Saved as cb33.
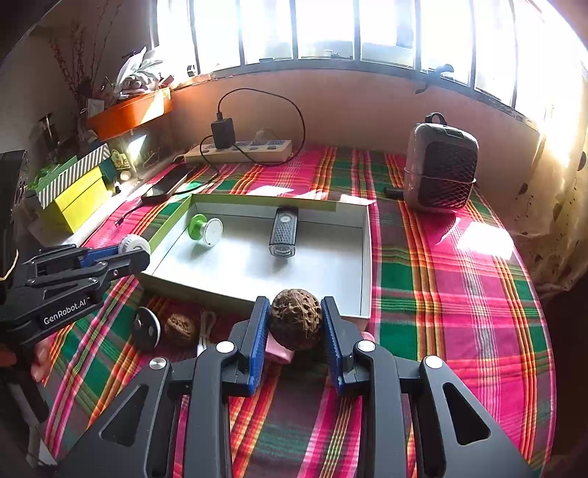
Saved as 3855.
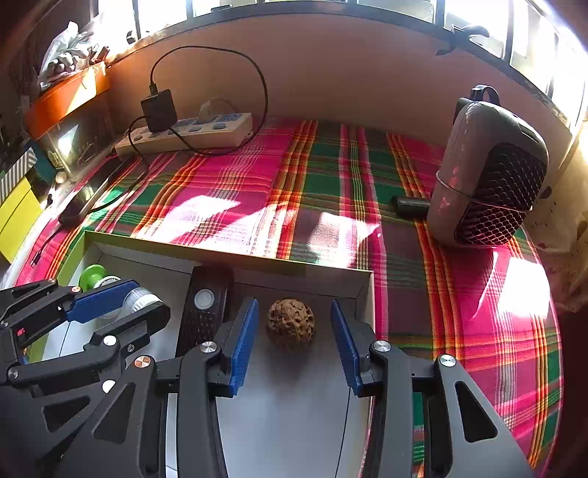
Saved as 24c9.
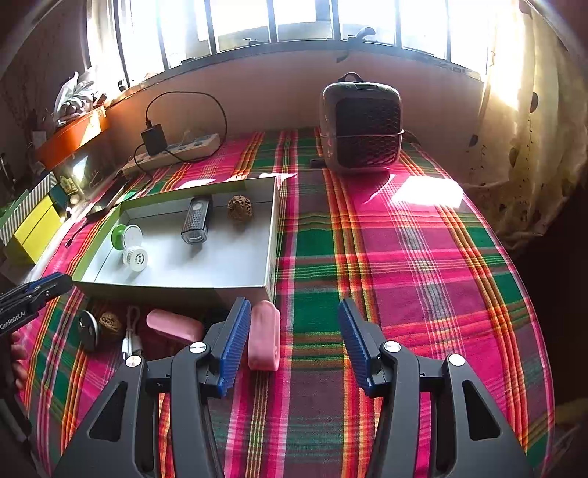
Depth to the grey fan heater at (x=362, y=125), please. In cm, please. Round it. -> 25 cm.
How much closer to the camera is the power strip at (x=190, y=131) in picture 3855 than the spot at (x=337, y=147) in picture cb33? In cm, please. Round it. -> 22 cm.
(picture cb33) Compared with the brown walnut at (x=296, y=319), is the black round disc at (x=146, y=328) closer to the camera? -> No.
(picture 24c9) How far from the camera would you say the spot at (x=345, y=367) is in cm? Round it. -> 14 cm.
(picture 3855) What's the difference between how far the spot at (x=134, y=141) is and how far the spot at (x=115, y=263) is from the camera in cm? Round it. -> 12 cm.
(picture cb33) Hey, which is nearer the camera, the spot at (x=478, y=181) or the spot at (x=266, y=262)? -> The spot at (x=266, y=262).
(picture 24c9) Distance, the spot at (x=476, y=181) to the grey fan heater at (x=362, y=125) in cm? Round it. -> 48 cm.
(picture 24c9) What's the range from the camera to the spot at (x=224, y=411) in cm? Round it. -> 12 cm.
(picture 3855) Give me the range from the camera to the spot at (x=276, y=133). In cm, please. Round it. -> 30 cm.
